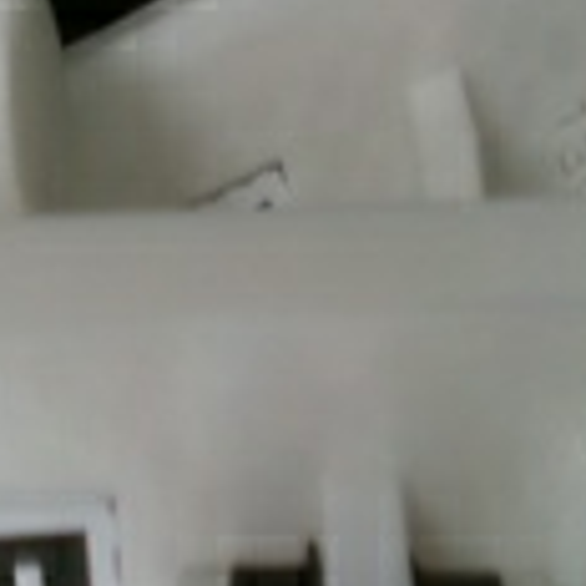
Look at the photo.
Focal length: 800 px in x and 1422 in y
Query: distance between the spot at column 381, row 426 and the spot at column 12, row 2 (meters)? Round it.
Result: It comes to 0.05 m.
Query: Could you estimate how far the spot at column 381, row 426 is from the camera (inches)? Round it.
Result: Roughly 3 in.
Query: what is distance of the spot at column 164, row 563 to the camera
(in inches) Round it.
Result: 3 in.
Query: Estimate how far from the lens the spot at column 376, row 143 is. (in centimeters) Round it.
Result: Depth: 12 cm.
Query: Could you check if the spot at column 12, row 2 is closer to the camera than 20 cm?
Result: Yes.
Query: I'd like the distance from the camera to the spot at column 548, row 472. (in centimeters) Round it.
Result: 7 cm from the camera.
